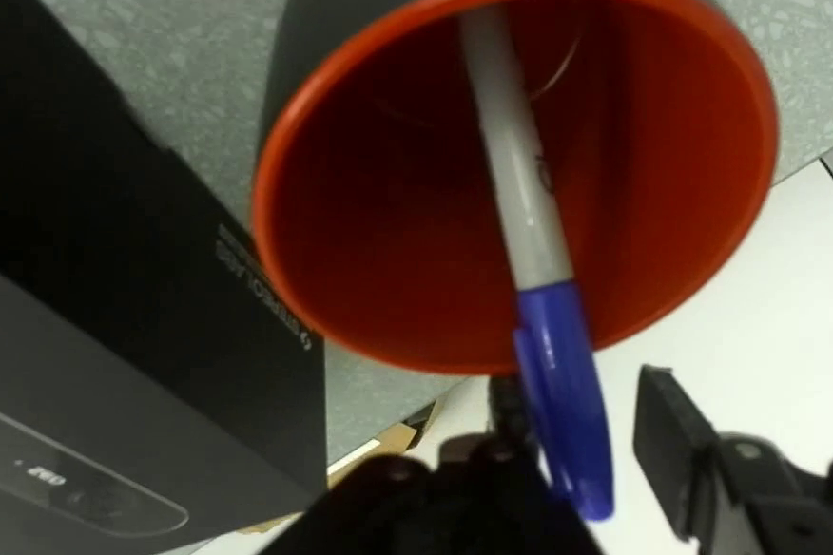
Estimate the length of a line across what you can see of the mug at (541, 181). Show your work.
Real size ≈ 8.6 cm
Endpoints: (256, 181), (771, 181)
Apparent size = 771 - 256 = 515 px
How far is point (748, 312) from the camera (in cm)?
55.6
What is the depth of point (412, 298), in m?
0.16
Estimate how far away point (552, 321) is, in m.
0.14
